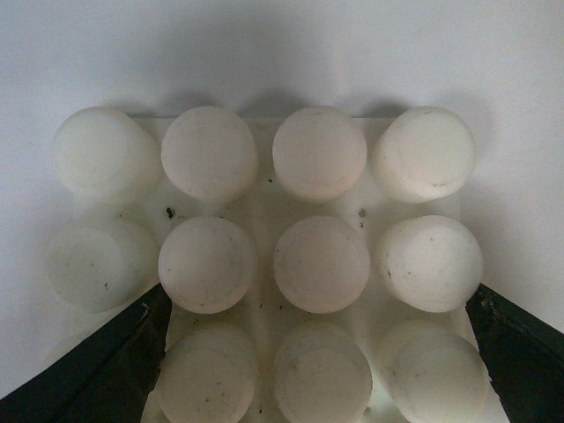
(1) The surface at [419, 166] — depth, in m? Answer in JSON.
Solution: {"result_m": 0.09}
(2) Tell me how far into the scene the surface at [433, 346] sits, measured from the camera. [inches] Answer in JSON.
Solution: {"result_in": 4}
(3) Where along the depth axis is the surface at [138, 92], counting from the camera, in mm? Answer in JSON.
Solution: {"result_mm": 123}
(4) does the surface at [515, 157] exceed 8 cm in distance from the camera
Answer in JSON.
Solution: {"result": true}
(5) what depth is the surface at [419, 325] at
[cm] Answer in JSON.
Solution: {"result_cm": 10}
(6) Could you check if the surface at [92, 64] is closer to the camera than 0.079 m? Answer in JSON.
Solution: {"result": false}
